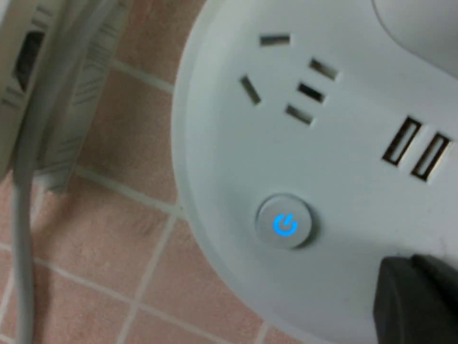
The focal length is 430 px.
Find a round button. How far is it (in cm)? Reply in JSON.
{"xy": [283, 223], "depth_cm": 11.9}
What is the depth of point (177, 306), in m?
0.164
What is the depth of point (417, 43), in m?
0.102
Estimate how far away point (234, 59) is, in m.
0.113
